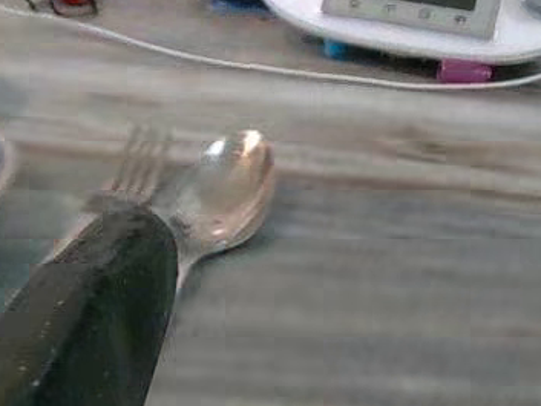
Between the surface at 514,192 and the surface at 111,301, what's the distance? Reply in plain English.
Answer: I get 25.7 centimetres.
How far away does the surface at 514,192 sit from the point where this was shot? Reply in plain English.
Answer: Roughly 29.2 centimetres from the viewpoint.
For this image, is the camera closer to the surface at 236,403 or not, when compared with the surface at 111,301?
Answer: no
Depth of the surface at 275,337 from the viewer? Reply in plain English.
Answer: Looks like 20.0 centimetres.
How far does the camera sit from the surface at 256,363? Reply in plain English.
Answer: The depth is 19.0 centimetres.
